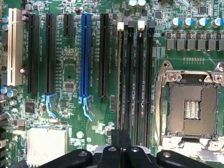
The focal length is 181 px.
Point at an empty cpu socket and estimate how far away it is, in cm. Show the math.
Pixel: (193, 108)
Edges: (191, 136), (193, 83)
Size in pixels = √((193 - 191)² + (136 - 83)²) = 53 px
Actual size ≈ 5.7 cm
Depth = focal length · actual size / size in pixels = 181 · 5.7 / 53 = 19.5 cm
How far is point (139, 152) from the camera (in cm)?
9.6
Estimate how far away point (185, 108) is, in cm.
19.2
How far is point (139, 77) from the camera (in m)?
0.196
